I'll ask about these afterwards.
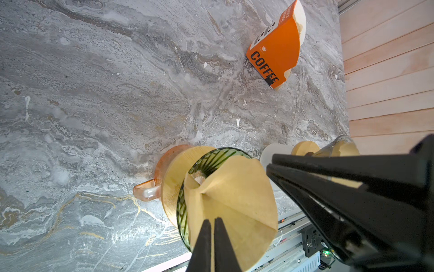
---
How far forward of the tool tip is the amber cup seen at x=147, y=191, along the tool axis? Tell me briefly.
Estimated 76 millimeters.
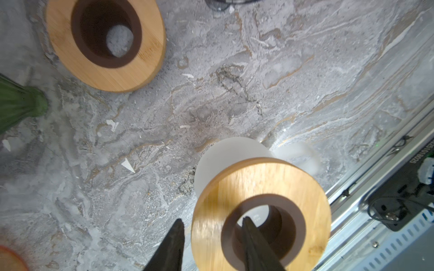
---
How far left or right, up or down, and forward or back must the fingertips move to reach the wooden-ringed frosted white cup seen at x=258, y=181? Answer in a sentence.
It's 28 millimeters right, 28 millimeters up and 8 millimeters forward.
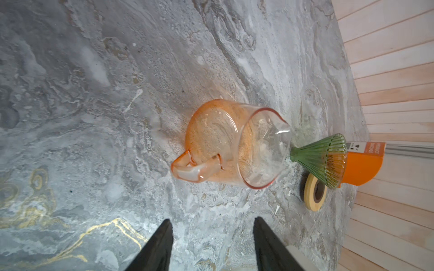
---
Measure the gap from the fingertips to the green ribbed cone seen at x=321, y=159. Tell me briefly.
roughly 246 millimeters
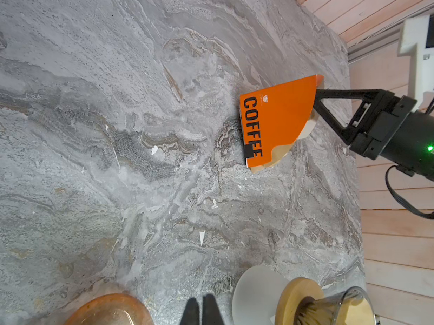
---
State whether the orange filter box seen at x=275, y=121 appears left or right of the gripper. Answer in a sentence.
It's right for the orange filter box seen at x=275, y=121.
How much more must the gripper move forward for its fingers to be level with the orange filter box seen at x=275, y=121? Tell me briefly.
Approximately 293 millimeters.
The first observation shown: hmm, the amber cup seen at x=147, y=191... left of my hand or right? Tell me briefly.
Left, no doubt.
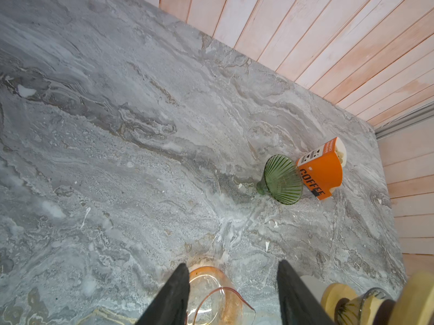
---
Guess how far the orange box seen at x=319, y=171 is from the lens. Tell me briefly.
442 millimeters from the camera.
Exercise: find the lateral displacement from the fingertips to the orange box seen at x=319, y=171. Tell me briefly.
For the orange box seen at x=319, y=171: 215 millimeters right.
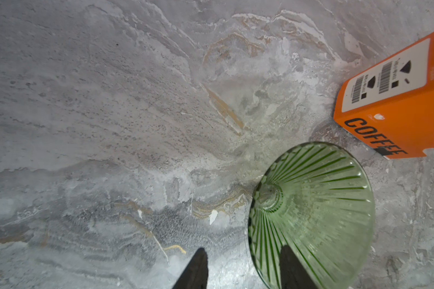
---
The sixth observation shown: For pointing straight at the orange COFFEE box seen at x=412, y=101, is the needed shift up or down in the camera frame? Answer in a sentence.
I'd say up.
